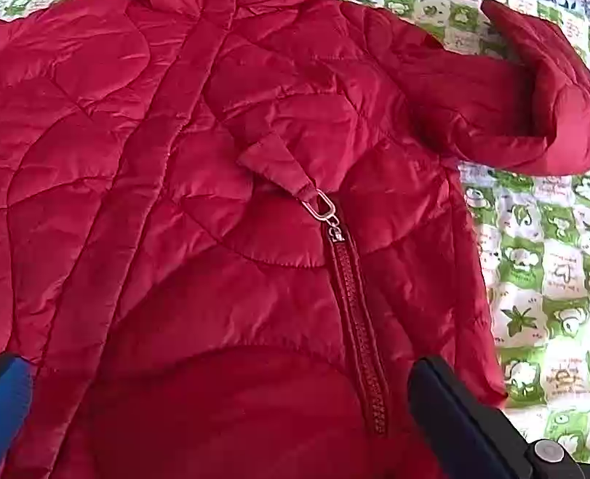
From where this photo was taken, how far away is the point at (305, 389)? Looks like 209 mm.
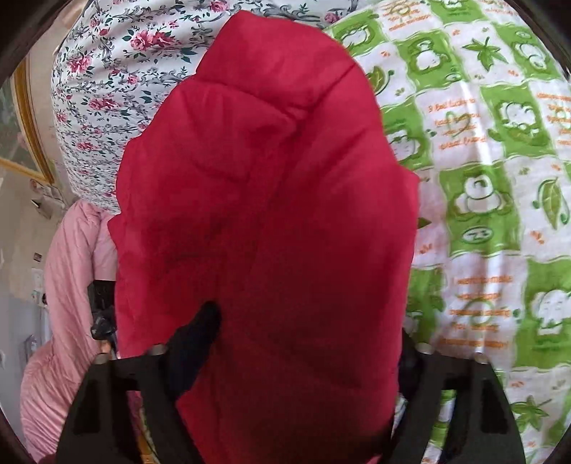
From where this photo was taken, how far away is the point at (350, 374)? Looks like 62 mm.
